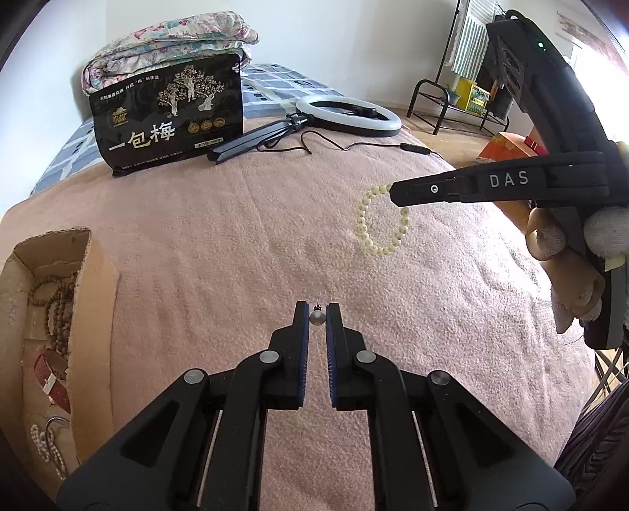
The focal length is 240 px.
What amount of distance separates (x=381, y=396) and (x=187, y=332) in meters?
0.16

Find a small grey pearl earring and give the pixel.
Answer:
(317, 317)

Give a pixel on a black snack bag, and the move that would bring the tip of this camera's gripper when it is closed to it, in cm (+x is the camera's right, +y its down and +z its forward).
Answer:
(169, 118), offset (-21.0, -22.2, 13.6)

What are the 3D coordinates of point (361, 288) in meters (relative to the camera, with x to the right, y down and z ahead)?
(0.042, 0.037, 0.216)

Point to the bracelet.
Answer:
[377, 224]

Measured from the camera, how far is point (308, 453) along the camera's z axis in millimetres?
122

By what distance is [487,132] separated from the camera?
215.4 cm

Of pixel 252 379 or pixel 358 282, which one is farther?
pixel 358 282

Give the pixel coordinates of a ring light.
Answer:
(348,114)

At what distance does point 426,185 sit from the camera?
142 millimetres

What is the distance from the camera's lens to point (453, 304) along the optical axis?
216 millimetres

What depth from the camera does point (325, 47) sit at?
120.4 cm

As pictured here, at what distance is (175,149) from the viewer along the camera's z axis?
0.994ft

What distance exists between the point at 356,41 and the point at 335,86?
404mm

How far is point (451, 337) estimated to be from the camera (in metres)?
0.19

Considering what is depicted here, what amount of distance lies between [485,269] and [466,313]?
88 mm

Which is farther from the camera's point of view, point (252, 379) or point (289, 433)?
point (289, 433)

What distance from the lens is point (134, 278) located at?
18.7 cm

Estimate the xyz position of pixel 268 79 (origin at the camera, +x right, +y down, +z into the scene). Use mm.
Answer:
(-191, -682, 798)

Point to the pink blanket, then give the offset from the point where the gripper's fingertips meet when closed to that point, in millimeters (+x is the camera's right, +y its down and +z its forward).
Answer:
[244,244], offset (-70, -38, 102)

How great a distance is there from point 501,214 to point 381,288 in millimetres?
329

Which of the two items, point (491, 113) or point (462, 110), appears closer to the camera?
point (462, 110)

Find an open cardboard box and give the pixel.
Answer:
(59,315)
